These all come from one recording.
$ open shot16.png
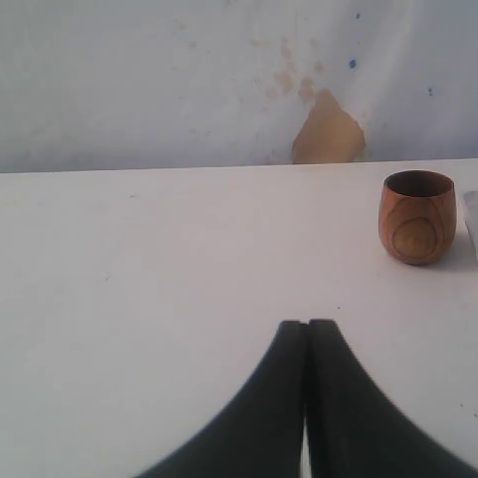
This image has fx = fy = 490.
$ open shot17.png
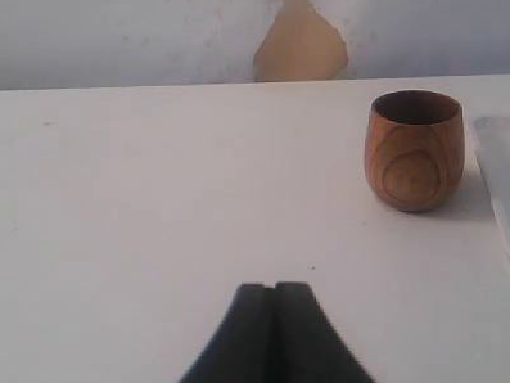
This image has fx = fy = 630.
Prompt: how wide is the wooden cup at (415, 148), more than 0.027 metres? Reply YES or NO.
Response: YES

